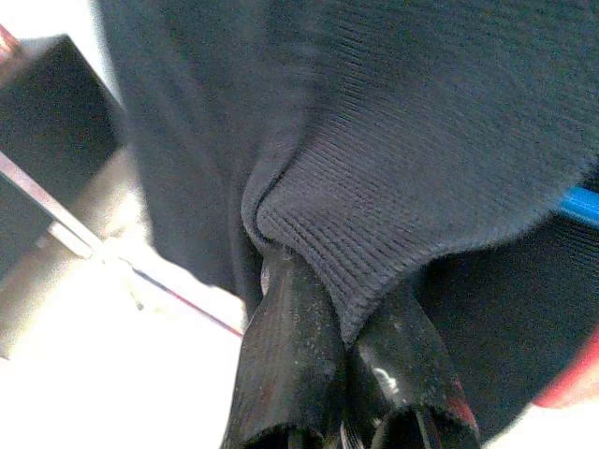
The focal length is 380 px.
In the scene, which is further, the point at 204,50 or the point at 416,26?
the point at 204,50

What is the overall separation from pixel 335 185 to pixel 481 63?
0.030 m

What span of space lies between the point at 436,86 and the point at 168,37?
2.66 inches

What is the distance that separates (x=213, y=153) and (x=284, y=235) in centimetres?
4.9

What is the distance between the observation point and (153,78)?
10.5 cm

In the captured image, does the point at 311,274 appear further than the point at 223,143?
No

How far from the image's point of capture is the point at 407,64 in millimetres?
64

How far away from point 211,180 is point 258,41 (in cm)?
4.7

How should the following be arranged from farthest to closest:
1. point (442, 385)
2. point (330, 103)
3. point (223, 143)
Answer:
point (223, 143) > point (330, 103) > point (442, 385)

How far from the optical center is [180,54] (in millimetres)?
96

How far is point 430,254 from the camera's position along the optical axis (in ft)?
0.208

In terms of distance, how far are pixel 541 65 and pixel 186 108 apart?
0.085 meters

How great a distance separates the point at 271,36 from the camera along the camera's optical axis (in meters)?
0.078

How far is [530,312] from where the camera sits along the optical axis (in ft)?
0.326

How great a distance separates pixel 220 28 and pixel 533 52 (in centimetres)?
6.3

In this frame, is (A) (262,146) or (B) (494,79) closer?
(B) (494,79)

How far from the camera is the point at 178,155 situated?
11.9 centimetres

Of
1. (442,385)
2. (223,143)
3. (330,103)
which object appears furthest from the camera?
(223,143)

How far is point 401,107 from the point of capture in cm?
6.6

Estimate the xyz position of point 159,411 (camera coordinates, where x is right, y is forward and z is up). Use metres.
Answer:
(-0.318, 0.859, -0.424)

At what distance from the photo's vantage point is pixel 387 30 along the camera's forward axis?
0.064 m

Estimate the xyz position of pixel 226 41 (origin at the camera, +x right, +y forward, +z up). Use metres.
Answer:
(-0.017, 0.086, 0.042)

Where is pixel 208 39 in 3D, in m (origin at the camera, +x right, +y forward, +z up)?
(-0.022, 0.089, 0.043)
